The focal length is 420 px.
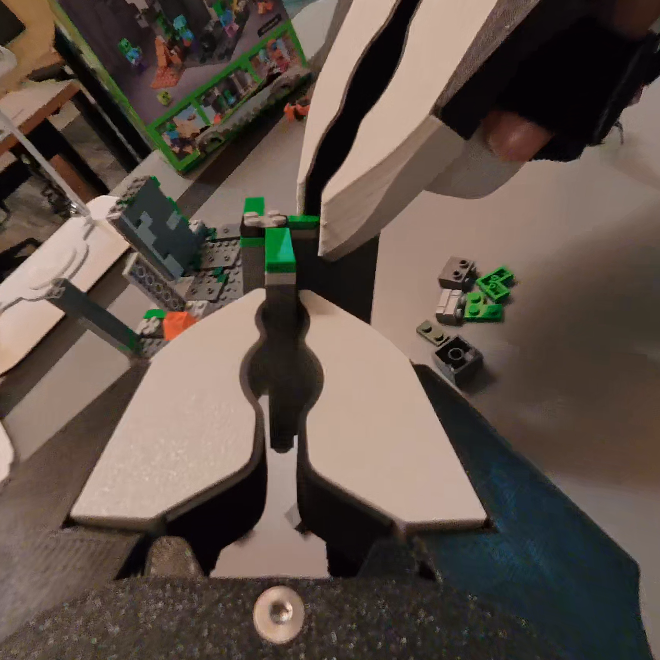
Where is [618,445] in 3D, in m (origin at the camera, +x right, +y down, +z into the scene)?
(0.105, 0.043, 0.169)

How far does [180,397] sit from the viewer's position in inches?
3.23

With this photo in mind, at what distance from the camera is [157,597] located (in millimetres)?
49

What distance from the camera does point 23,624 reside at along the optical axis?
0.048 m

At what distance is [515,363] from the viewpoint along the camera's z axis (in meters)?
0.200

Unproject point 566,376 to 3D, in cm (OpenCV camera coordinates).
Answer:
(9.8, 1.9, 19.0)

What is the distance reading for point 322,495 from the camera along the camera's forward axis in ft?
0.228

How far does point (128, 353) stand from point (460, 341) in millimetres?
220

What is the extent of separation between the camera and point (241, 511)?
7.0cm

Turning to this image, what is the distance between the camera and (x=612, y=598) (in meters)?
0.060

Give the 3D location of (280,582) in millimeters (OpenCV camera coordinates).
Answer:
(-7, 31, 52)

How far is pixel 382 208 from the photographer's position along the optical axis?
0.127m

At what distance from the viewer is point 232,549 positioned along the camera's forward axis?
0.190 meters
